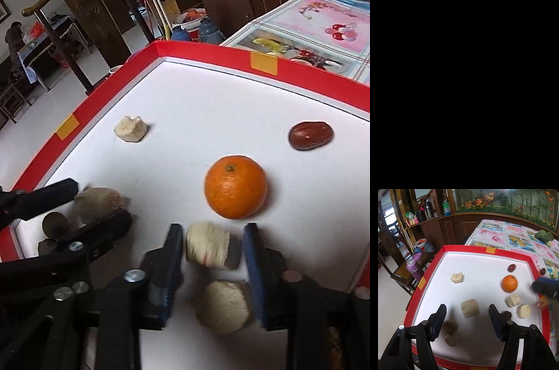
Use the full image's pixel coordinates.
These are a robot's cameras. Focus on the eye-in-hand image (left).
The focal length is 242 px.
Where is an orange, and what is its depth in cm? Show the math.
Position in the image: (236, 186)
Endpoints: (203, 187), (268, 187)
Apparent size = 268 − 203 = 65 px
Real size ≈ 3.3 cm
Distance = focal length × real size / apparent size = 242 × 3.3 / 65 = 12.3 cm
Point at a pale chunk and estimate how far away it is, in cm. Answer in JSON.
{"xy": [209, 245], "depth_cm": 10.5}
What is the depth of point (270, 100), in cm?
17.7
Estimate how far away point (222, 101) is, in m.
0.190
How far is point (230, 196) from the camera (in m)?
0.115
